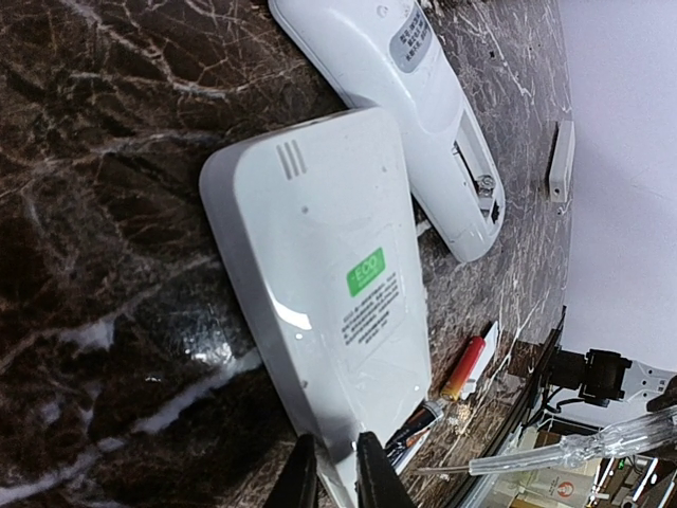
### Given the spot at (x=586, y=217) and the spot at (x=47, y=51), return the one closer to the camera. Answer in a sentence.
Out of the spot at (x=586, y=217) and the spot at (x=47, y=51), closest to the camera is the spot at (x=47, y=51).

### Which is the more faraway one, the spot at (x=640, y=177) or the spot at (x=405, y=33)? Answer in a sentence.
As for the spot at (x=640, y=177) and the spot at (x=405, y=33), the farther away is the spot at (x=640, y=177).

### From where this photo was taken, how far away is the spot at (x=573, y=345) in millimetres? Answer in a sentence.
The z-distance from the camera to the spot at (x=573, y=345) is 668 millimetres.

### The spot at (x=348, y=428) vs the spot at (x=592, y=73): is the first one nearer the camera?
yes

### Please compute the straight-line distance between the spot at (x=586, y=217) and the spot at (x=592, y=73). (in millimetres) Answer in a sentence.
Measured point to point, the spot at (x=586, y=217) and the spot at (x=592, y=73) are 300 millimetres apart.

